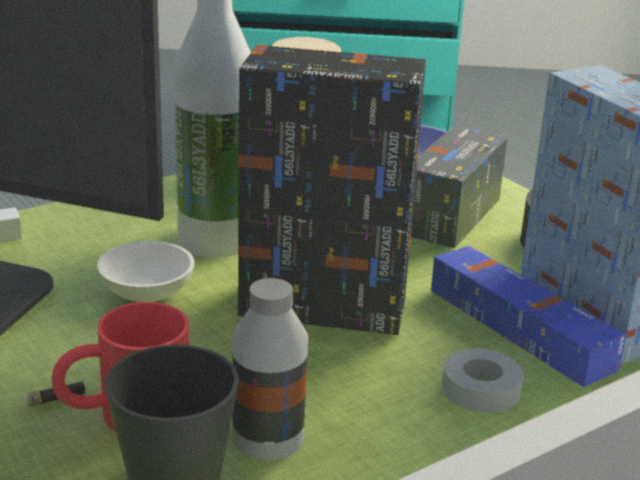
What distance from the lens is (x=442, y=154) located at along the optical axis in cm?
112.6

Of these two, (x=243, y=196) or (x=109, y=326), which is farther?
(x=243, y=196)

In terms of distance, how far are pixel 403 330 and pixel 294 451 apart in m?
0.199

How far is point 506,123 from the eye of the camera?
3.799 m

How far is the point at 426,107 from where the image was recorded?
9.159ft

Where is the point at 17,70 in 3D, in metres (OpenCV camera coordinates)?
(-0.229, -0.128, 0.819)

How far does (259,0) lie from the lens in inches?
105.75

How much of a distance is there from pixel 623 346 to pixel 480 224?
0.937ft

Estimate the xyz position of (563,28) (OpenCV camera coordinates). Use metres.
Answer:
(0.965, -0.838, 4.282)

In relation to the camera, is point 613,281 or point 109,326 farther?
point 613,281

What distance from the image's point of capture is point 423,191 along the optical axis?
3.583ft

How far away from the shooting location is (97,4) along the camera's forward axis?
2.536ft

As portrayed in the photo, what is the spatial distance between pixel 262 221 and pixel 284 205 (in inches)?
1.00

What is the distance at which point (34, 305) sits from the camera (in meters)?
0.967

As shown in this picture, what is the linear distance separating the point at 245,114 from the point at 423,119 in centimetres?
196.7

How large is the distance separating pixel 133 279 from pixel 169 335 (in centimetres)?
18.7

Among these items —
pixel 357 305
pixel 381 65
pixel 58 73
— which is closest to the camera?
pixel 58 73

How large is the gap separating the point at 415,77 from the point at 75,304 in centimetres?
37.0

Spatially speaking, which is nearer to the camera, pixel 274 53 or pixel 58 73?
pixel 58 73

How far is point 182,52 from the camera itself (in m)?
0.994

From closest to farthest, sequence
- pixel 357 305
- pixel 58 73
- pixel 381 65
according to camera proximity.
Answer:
pixel 58 73, pixel 381 65, pixel 357 305

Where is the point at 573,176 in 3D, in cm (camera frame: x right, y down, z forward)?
(21.9, -5.5, 93.3)

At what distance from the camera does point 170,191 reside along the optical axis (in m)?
1.198
